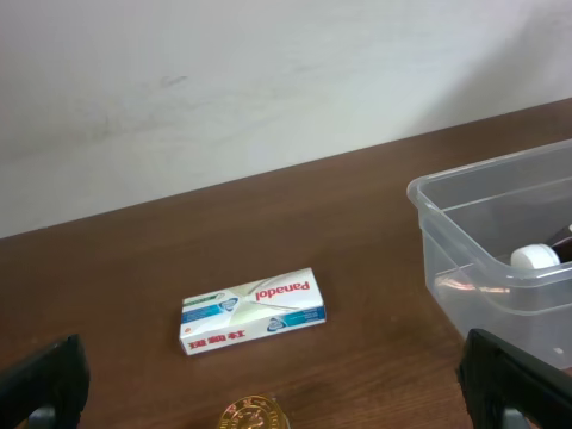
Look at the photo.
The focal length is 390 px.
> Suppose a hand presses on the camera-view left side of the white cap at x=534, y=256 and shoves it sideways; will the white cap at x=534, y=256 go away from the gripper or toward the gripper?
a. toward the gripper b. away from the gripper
b. away from the gripper
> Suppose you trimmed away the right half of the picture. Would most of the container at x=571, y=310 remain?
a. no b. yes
a. no
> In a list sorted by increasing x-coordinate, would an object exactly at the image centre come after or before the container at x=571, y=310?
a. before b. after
a. before
